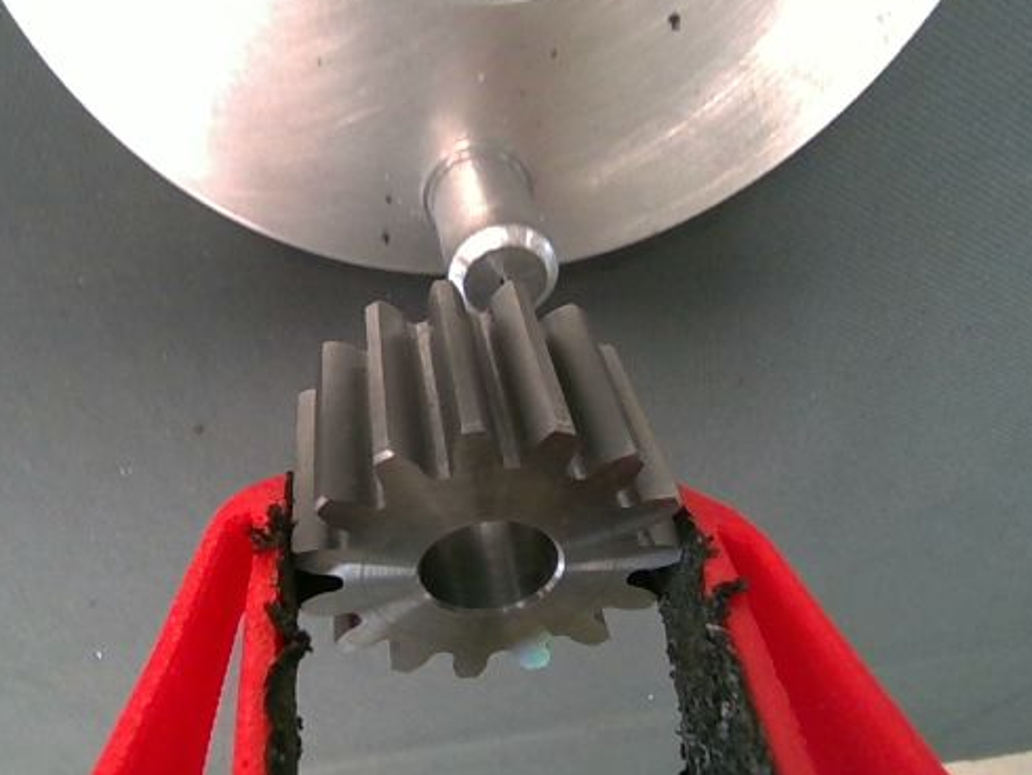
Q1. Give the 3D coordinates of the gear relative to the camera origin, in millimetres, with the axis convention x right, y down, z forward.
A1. [8, 17, 79]

